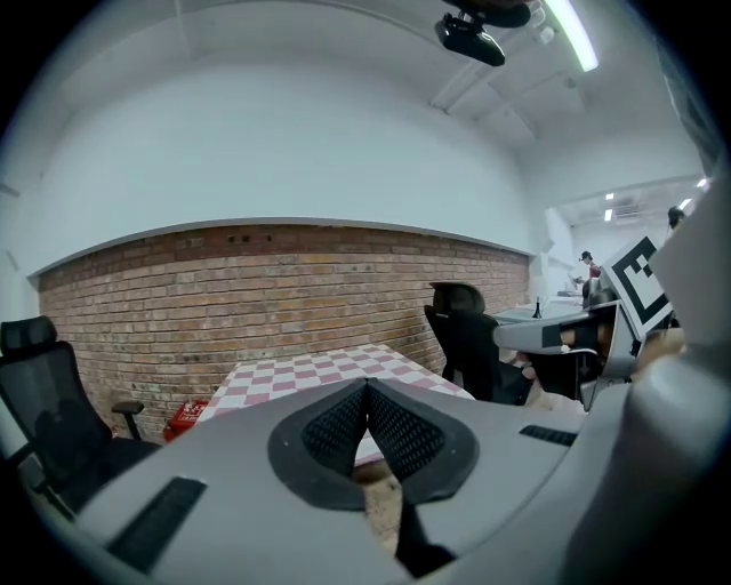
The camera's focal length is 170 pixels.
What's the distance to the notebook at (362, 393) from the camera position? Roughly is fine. I don't see the notebook anywhere in the frame.
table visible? yes
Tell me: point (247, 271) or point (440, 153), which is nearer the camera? The closer one is point (247, 271).
